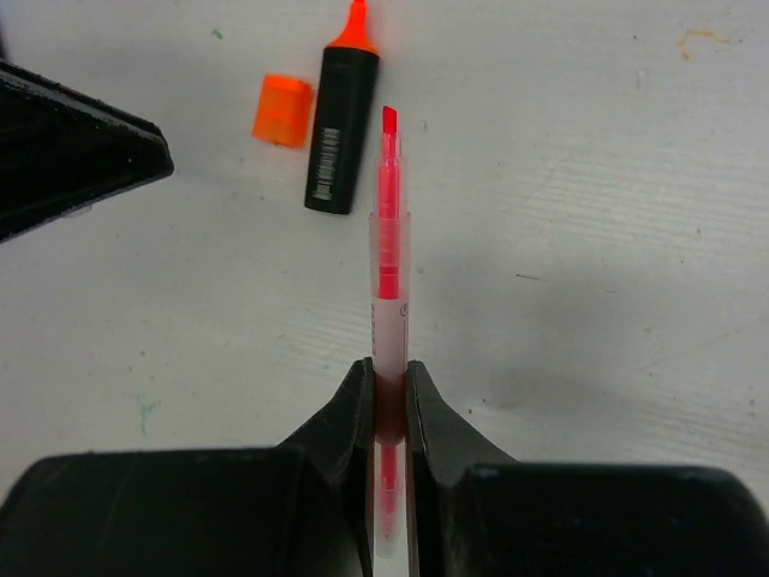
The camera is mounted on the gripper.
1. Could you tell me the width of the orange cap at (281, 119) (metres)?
About 0.025 metres across.
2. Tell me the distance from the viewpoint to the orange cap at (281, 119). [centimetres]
Its depth is about 22.8 centimetres.
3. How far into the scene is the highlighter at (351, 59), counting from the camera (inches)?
Around 8.2 inches.
